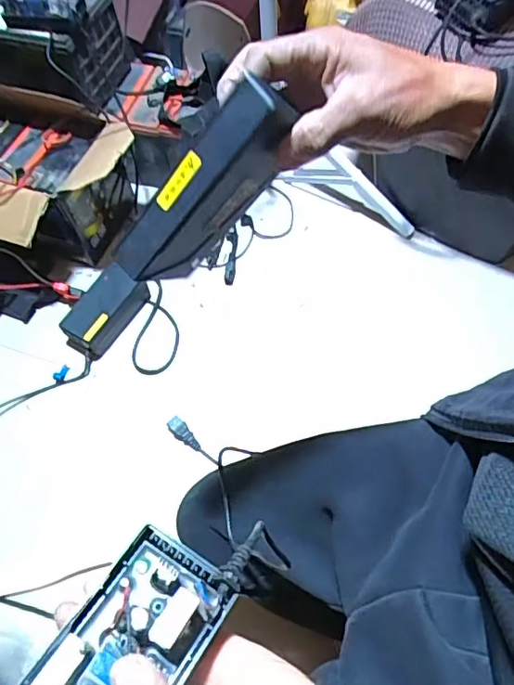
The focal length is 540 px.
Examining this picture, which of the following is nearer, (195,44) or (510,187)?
(510,187)

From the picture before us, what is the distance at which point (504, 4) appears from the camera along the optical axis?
0.730 meters

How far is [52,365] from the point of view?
0.978m

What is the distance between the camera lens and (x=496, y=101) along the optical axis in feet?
1.091

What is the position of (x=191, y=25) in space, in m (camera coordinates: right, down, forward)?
(-0.126, -0.610, 1.042)

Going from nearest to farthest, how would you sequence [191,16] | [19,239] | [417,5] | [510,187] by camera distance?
1. [510,187]
2. [417,5]
3. [19,239]
4. [191,16]

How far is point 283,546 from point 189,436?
15.23 inches

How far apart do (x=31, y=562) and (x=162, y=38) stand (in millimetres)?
1078

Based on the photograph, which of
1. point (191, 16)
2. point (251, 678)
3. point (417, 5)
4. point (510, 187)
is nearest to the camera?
point (251, 678)

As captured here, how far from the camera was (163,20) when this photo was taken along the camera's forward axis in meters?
1.181

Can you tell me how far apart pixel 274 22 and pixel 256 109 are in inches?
28.03

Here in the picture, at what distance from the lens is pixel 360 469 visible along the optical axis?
50.0 cm

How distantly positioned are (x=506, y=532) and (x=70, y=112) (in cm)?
90.9

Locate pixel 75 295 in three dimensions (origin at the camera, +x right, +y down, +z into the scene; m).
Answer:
(-0.341, -0.088, 1.017)

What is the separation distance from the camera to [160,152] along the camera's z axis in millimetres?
1058

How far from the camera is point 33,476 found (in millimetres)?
902

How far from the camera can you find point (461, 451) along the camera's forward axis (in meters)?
0.431

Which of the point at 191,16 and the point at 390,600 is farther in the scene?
the point at 191,16

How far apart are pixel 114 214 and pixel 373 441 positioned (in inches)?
30.32

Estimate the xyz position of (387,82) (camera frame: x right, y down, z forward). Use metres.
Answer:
(0.076, -0.152, 0.316)

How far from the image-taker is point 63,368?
0.975 metres

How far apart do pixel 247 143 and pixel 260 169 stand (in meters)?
0.034
